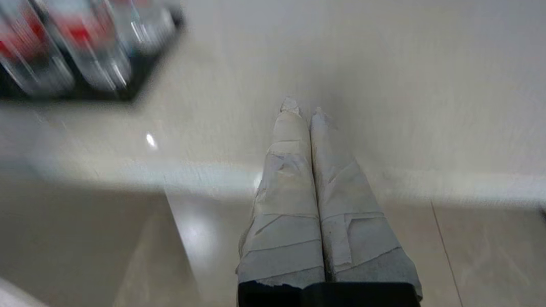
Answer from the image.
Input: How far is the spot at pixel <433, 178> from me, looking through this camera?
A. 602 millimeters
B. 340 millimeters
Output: B. 340 millimeters
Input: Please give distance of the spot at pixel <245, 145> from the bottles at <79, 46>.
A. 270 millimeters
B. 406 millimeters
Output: A. 270 millimeters
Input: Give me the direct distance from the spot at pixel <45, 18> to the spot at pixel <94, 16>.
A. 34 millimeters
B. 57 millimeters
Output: B. 57 millimeters
